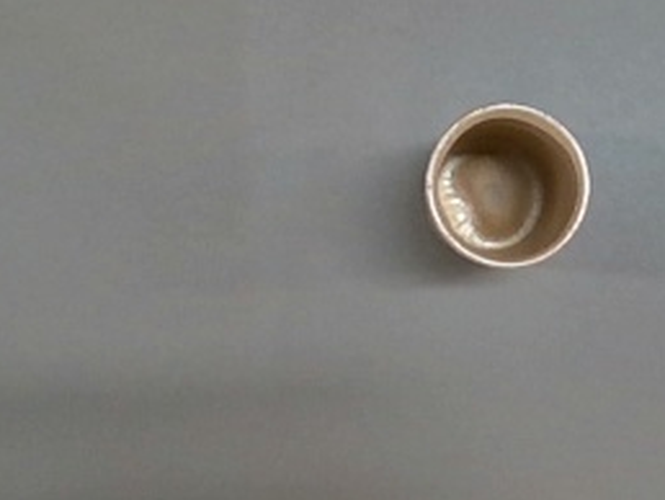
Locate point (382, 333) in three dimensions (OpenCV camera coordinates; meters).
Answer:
(0.032, 0.053, 0.622)

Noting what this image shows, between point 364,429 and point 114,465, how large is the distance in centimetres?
16.0

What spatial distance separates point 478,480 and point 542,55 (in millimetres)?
267

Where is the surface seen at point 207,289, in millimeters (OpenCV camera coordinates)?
(-76, 26, 631)

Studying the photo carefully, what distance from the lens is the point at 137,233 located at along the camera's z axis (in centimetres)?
63.5

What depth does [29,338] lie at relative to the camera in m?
0.64

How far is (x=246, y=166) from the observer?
628 mm

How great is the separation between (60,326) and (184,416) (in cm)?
9.5

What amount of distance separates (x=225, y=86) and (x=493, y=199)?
0.579ft

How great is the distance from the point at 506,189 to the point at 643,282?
104 millimetres

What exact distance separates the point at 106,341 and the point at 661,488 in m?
0.36

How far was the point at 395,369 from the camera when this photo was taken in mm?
622

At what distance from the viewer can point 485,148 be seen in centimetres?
58.7

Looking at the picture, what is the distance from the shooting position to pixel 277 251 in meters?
0.63

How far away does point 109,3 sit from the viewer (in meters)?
0.63

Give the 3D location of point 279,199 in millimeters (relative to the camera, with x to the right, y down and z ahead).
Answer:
(-31, -30, 626)

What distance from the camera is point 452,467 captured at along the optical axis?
62.0 centimetres

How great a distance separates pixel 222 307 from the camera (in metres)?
0.63
